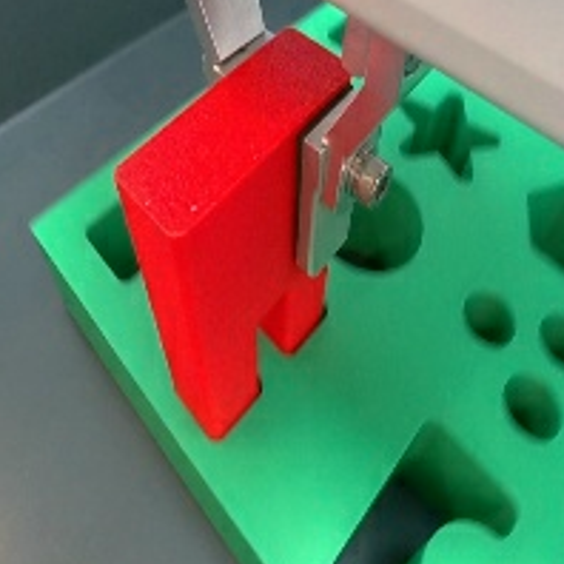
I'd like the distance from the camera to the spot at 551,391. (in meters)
0.181 meters
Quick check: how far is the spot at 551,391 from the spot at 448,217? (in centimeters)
7.4 centimeters
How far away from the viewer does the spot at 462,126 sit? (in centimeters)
26.2 centimeters
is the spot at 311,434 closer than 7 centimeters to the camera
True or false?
false
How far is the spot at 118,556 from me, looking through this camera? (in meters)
0.187 meters
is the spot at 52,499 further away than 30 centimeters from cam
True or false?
false
